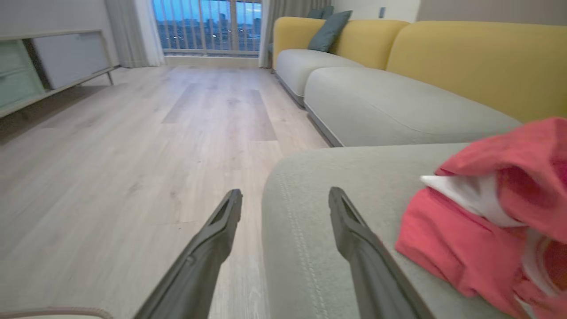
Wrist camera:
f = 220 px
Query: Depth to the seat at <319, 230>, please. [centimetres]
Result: 30.5
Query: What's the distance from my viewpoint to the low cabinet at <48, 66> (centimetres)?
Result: 142.6
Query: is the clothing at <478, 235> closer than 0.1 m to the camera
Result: no
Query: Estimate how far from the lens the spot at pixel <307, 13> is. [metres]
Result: 3.383
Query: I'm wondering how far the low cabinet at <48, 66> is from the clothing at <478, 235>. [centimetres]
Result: 227.2
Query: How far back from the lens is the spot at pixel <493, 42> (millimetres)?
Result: 943
